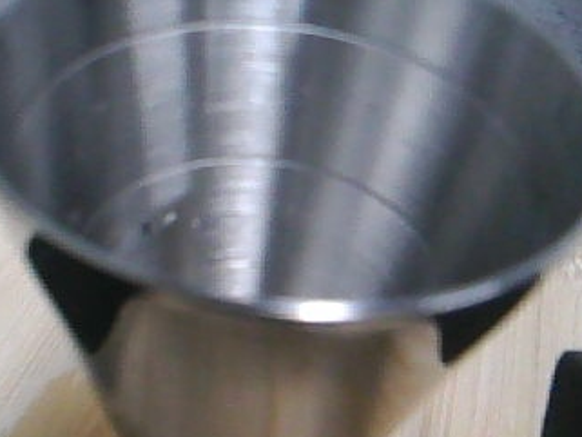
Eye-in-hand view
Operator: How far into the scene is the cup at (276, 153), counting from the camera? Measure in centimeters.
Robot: 9.9 cm
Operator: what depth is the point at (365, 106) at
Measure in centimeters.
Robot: 9.3 cm
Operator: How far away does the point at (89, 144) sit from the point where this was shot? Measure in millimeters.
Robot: 86 mm
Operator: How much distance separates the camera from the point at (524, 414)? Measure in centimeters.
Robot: 19.0 cm
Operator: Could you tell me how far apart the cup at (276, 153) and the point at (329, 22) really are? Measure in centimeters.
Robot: 1.7 cm
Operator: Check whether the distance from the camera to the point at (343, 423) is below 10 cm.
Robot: yes
